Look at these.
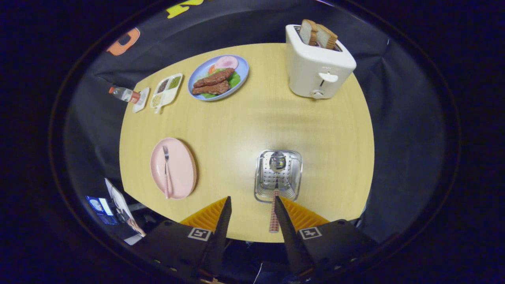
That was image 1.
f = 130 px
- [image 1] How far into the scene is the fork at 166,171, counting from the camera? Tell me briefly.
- The camera is separated from the fork at 166,171 by 0.330m.
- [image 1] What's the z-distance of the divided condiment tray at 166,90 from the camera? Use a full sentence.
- The divided condiment tray at 166,90 lies at roughly 0.354m from the camera.
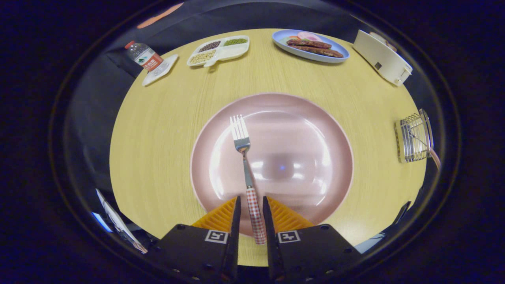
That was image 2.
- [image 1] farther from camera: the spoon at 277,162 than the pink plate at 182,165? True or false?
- False
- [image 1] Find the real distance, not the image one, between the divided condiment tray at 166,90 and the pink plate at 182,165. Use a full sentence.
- A string stretched from the divided condiment tray at 166,90 to the pink plate at 182,165 would measure 0.340m.
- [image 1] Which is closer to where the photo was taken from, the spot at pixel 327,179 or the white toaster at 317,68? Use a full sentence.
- In the comparison between the spot at pixel 327,179 and the white toaster at 317,68, the closer to the camera is the white toaster at 317,68.
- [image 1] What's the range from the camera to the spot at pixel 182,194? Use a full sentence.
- The camera sees the spot at pixel 182,194 at a depth of 0.311m.
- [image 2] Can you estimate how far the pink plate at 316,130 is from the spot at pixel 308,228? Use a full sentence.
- From the spot at pixel 308,228 to the pink plate at 316,130 it is 0.134m.
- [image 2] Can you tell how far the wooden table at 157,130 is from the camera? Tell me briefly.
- The wooden table at 157,130 is at a depth of 0.191m.
